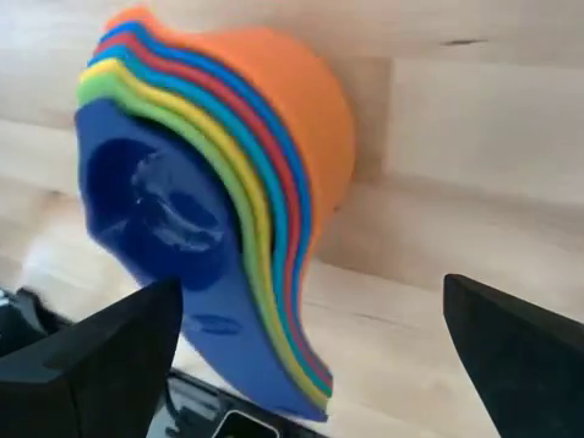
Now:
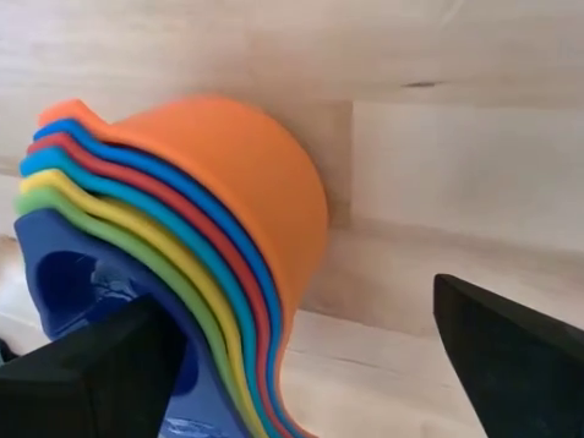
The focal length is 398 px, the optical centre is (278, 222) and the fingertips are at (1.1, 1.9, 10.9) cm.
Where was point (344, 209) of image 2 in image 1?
[375, 165]
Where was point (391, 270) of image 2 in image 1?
[414, 225]
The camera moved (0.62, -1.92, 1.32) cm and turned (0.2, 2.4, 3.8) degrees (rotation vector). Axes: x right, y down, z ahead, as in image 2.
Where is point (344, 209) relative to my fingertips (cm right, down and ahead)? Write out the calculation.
Same point in image 1: (375, 165)
Lens distortion: small
Corrected for the turn = (375, 165) rotated by (-0.2, -2.4, -3.8) degrees = (354, 161)
Shift in y = 161 - 209 = -48 px
Pixels from centre = 161 - 222 = -61 px
Depth = (focal length * move down - pixels from centre * move ahead) / shift = (398 * (-1.92) - (-61) * 1.32) / (-48) = (-764.16 - (-80.52)) / (-48) = -683.64 / (-48) = 14.2 cm
Right of the camera = (x - centre x) * depth / focal length = (344 - 278) * 14.2 / 398 = 2.4 cm
Down from the camera = (y - centre y) * depth / focal length = (209 - 222) * 14.2 / 398 = -0.5 cm
From the fingertips = (right, down, depth) - fingertips = (2.4, -0.5, 14.2) - (1.1, 1.9, 10.9) = (1.3, -2.4, 3.3) cm
Between the fingers? no
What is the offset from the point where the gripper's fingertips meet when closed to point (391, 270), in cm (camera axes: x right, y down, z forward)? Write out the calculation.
Same point in image 1: (414, 225)
Lens distortion: small
Corrected for the turn = (414, 225) rotated by (-0.2, -2.4, -3.8) degrees = (396, 218)
Shift in y = 218 - 270 = -52 px
Pixels from centre = 218 - 222 = -4 px
Depth = (focal length * move down - pixels from centre * move ahead) / shift = (398 * (-1.92) - (-4) * 1.32) / (-52) = (-764.16 - (-5.28)) / (-52) = -758.88 / (-52) = 14.6 cm
Right of the camera = (x - centre x) * depth / focal length = (391 - 278) * 14.6 / 398 = 4.1 cm
Down from the camera = (y - centre y) * depth / focal length = (270 - 222) * 14.6 / 398 = 1.8 cm
From the fingertips = (right, down, depth) - fingertips = (4.1, 1.8, 14.6) - (1.1, 1.9, 10.9) = (3.0, -0.1, 3.7) cm
Between the fingers? no
